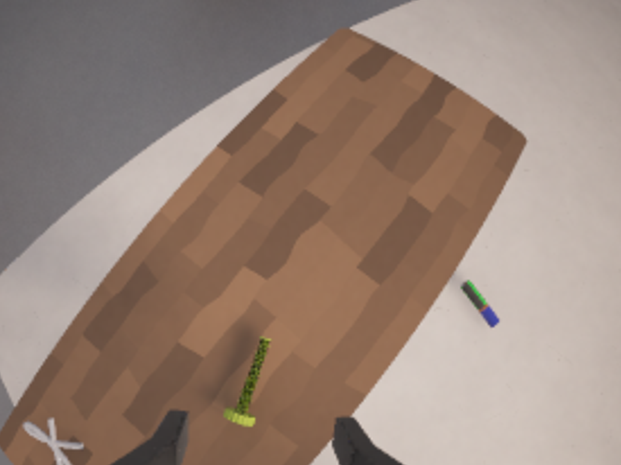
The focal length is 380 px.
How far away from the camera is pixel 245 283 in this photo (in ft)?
0.999

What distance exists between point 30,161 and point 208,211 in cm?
127.4

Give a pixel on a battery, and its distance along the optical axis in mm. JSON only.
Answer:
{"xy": [479, 303], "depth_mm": 294}

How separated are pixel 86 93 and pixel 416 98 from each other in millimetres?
1353

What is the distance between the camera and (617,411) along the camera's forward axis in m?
0.270

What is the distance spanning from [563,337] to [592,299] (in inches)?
2.25

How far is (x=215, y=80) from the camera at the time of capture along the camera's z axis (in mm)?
1242

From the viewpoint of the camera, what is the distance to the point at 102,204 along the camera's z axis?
13.04 inches

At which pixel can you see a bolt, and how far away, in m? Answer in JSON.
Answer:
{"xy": [249, 387], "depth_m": 0.261}

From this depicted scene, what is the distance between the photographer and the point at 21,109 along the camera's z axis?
1248mm

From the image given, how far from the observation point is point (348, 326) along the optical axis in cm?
29.4

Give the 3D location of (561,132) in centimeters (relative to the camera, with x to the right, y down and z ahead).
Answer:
(28.8, -12.7, 37.3)

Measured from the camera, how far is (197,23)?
4.461 feet

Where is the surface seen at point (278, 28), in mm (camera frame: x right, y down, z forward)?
(-92, -788, 1337)

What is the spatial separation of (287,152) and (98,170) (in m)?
1.033

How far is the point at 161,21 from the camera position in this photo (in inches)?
54.26
